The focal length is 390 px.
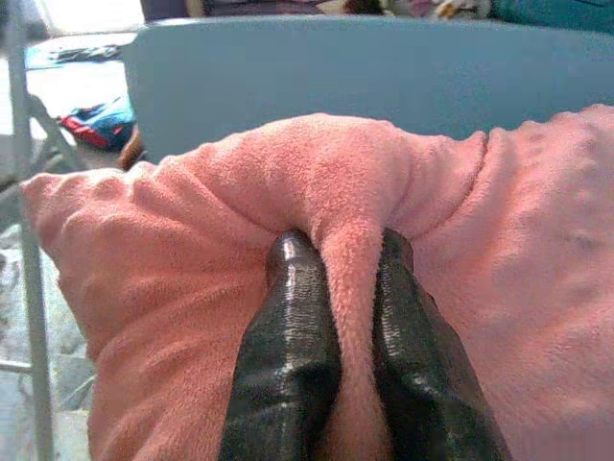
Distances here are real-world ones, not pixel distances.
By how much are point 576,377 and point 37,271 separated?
61.1 cm

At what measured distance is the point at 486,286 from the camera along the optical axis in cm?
10.4

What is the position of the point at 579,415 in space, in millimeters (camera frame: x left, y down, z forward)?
(-57, 39, 82)

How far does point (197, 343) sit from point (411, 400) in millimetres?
61

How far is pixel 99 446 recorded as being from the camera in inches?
3.61

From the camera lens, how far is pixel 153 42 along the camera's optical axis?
20.9 centimetres

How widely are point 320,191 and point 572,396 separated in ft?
0.231

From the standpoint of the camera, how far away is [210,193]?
0.112 m

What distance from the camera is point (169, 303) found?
10.7 centimetres

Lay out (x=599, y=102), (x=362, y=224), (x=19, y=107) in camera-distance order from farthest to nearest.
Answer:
1. (x=19, y=107)
2. (x=599, y=102)
3. (x=362, y=224)

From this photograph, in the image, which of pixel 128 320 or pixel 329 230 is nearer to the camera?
pixel 329 230

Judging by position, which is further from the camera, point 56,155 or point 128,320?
point 56,155

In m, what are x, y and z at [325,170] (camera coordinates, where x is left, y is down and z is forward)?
(-0.003, -0.014, 0.086)

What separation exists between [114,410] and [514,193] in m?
0.129

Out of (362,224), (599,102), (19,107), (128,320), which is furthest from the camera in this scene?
(19,107)

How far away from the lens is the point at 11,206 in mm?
502

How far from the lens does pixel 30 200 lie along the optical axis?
138 millimetres

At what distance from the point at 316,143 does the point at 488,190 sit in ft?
0.190

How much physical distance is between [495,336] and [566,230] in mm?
46

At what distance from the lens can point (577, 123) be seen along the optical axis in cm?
16.4

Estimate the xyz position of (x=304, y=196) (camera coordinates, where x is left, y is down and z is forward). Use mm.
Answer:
(1, -8, 88)

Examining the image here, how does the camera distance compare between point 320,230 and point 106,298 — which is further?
point 106,298

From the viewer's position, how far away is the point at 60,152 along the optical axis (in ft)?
1.850
